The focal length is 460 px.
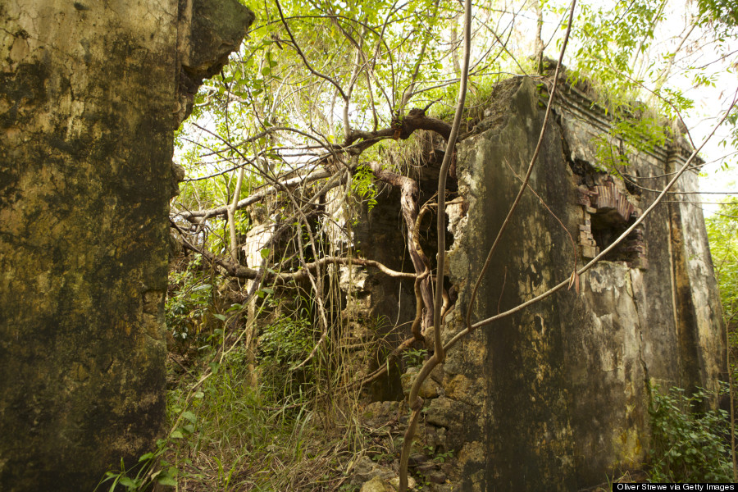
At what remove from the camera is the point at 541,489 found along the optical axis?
10.7 feet

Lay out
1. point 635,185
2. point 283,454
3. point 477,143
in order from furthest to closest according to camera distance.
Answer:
point 635,185
point 477,143
point 283,454

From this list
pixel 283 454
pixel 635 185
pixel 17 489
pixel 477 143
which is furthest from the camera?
pixel 635 185

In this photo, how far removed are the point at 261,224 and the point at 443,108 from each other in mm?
2454

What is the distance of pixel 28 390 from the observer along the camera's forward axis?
4.64 feet

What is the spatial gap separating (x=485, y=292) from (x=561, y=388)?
1.10 m

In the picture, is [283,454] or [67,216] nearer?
[67,216]

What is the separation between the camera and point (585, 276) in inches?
168

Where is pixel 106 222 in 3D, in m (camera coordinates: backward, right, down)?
(-1.60, -0.92, -0.08)

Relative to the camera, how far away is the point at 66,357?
58.5 inches

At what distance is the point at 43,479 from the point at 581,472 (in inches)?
151

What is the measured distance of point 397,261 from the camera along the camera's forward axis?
5.64 m

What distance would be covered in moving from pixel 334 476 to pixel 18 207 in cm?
232

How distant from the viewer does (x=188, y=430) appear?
174 cm

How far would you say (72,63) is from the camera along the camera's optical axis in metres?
1.61

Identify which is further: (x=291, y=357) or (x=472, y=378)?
(x=291, y=357)

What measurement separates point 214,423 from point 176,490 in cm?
107

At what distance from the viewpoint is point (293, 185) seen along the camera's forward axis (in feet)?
17.0

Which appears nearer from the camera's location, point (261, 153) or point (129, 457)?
point (129, 457)

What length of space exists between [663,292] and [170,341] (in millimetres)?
5607

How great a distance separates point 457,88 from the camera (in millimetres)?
4266

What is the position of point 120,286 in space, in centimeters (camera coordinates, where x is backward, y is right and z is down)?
(-161, -87, 14)

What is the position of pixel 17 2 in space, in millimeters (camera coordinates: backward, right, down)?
(-1532, -1173, -812)
